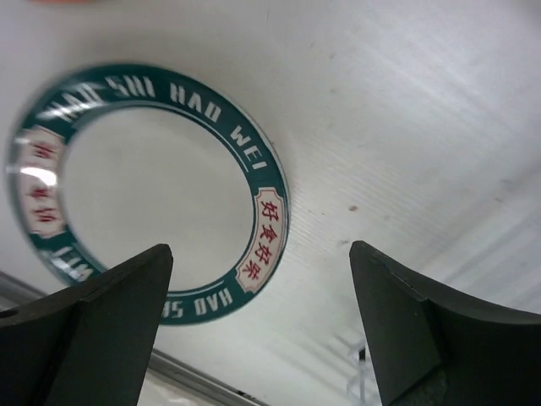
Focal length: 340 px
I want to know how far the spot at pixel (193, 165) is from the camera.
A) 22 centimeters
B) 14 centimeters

A) 22 centimeters

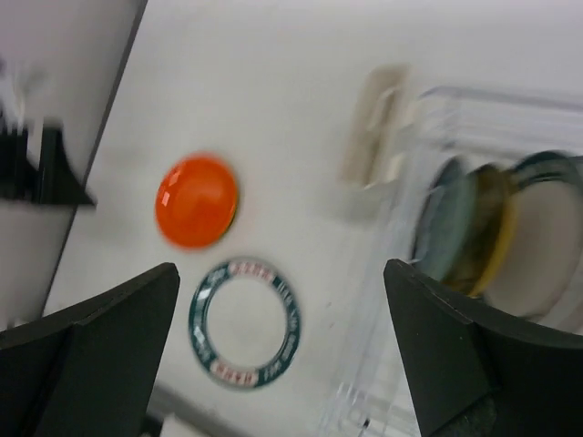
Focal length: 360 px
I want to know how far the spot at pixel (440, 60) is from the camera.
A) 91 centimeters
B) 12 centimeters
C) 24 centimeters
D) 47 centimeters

D) 47 centimeters

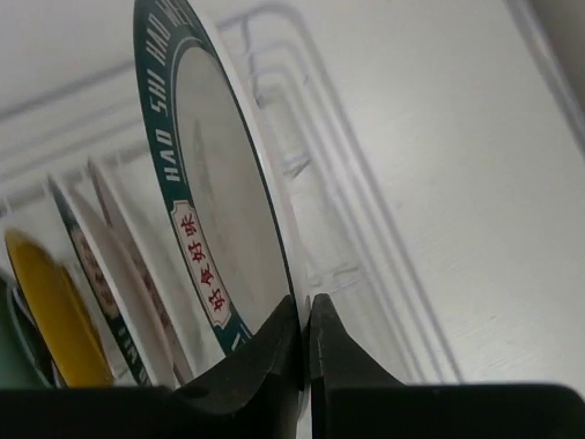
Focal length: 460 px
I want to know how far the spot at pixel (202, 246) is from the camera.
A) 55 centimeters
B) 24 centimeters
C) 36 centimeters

B) 24 centimeters

